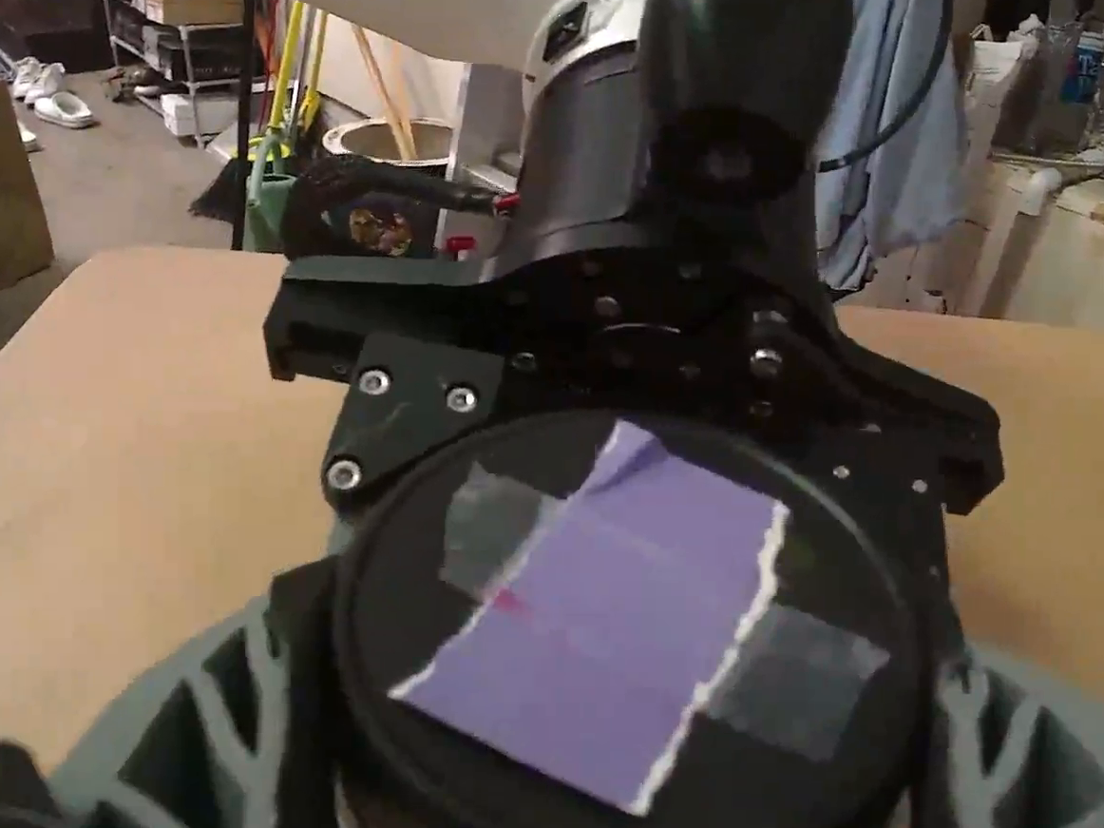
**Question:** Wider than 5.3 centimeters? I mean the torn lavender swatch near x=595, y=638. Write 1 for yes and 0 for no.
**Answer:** 0

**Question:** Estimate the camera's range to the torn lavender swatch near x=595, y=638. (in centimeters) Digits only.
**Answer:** 10.0

